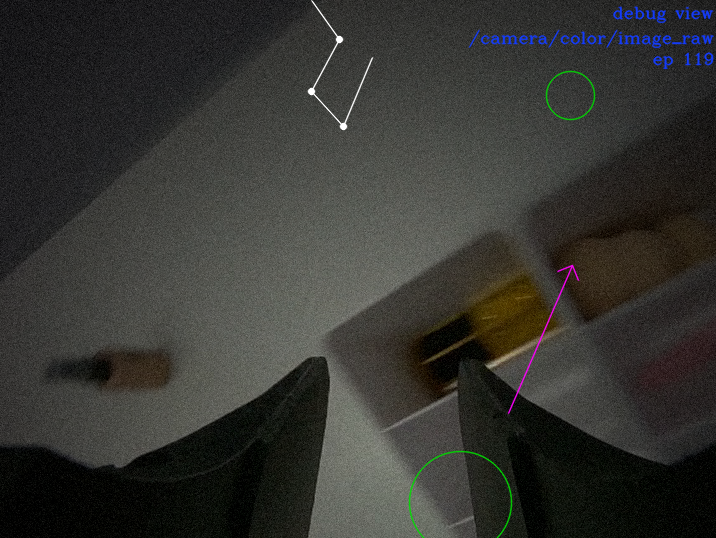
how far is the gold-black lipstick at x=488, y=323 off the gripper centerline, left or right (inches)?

Right: 2.0 inches.

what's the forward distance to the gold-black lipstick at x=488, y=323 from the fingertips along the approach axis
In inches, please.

3.2 inches.

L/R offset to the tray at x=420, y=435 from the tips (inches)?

Right: 0.5 inches.

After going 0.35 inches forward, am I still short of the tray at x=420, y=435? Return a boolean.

True

